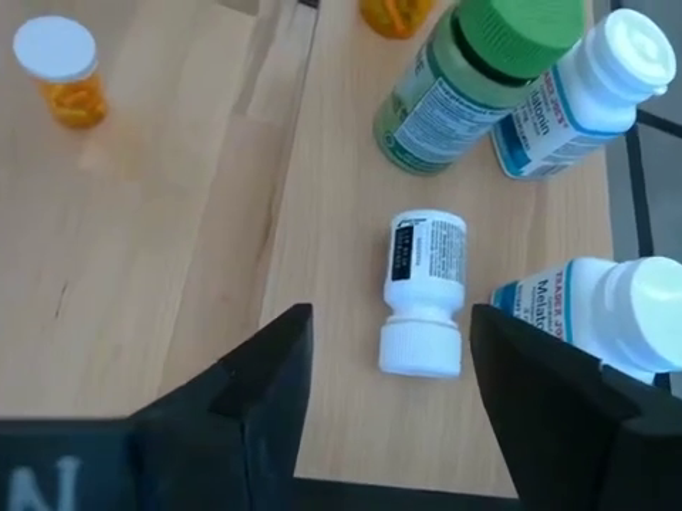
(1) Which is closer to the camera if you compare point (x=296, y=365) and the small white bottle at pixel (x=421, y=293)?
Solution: Point (x=296, y=365)
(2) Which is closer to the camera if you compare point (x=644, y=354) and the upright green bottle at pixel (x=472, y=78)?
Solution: Point (x=644, y=354)
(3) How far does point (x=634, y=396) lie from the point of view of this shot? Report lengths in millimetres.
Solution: 63 millimetres
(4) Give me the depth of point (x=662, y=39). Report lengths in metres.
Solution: 0.193 metres
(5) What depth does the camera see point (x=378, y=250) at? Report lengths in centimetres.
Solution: 21.6 centimetres
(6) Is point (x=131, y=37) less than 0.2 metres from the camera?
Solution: Nope
